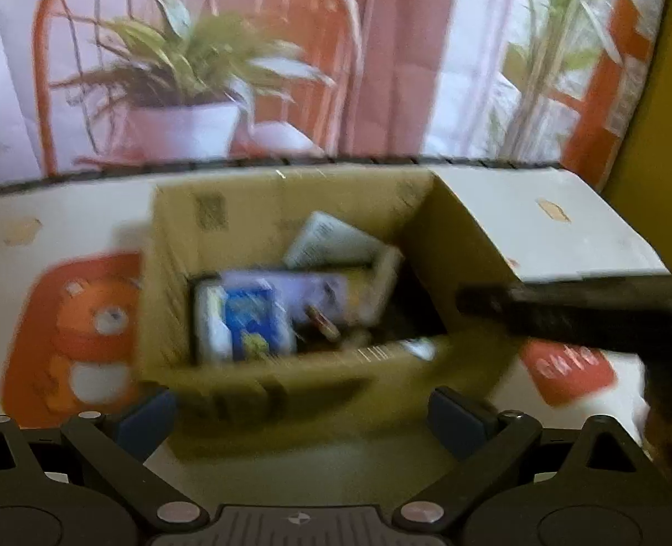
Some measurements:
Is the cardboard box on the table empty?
No, it has items inside.

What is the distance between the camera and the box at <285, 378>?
16.5 centimetres

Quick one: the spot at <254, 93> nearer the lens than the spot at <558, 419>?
no

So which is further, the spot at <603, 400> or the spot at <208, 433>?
the spot at <603, 400>

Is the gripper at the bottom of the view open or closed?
It is open.

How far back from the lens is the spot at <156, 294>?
19.3 centimetres

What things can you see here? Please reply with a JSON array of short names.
["open cardboard box", "assorted items inside the box", "blue and white package", "table with a bear design", "plant in a white pot", "pink and white curtain-like backdrop", "dark blurry object at the right", "black gripper"]

